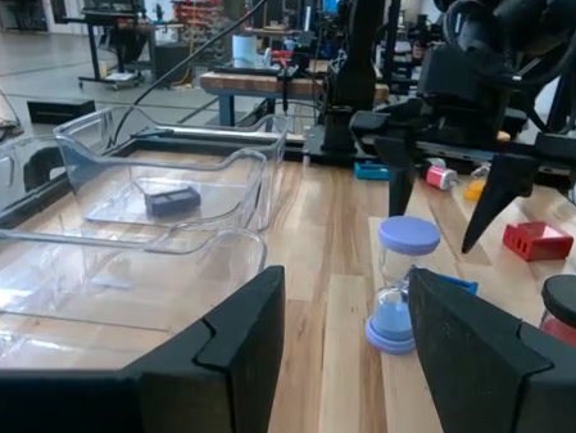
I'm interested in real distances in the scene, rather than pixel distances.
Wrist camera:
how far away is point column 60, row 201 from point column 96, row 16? I'd say 3.825 m.
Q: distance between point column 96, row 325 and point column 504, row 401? ~0.306 m
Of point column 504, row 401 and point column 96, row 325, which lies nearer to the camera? It looks like point column 504, row 401 is nearer.
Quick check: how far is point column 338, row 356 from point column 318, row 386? 0.029 m or so.
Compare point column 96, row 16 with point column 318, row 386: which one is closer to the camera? It's point column 318, row 386.
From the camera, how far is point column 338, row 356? Around 0.284 m.
